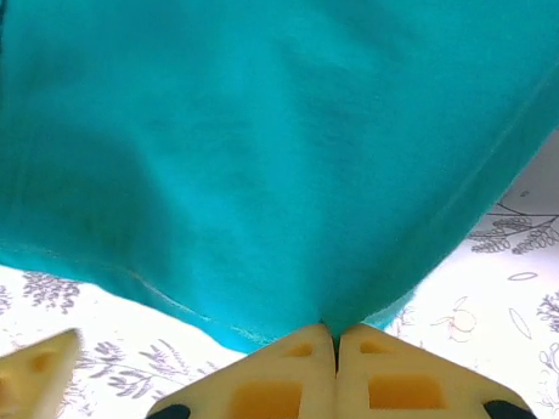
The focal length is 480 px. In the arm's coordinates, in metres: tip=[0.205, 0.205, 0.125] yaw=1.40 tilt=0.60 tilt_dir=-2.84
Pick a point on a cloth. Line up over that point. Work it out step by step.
Cloth: at (248, 143)
Going straight down, the gripper lands at: (406, 279)
Offset right in the picture ≈ -0.070 m
Offset up in the picture ≈ 0.058 m
Picture right, in the arm's axes = (cos(yaw), sin(yaw)) = (cos(1.40), sin(1.40)) = (0.170, 0.985)
Picture up, in the arm's axes = (-sin(yaw), cos(yaw)) = (-0.985, 0.170)
Move = offset right * picture right + offset up * picture up = -0.070 * (0.170, 0.985) + 0.058 * (-0.985, 0.170) = (-0.069, -0.059) m
New position = tip + move = (0.205, 0.205) + (-0.069, -0.059) = (0.136, 0.146) m
Distance to move = sqrt((-0.069)^2 + (-0.059)^2) = 0.091 m
Lined up already (within 0.02 m)? 0.091 >= 0.02, so no
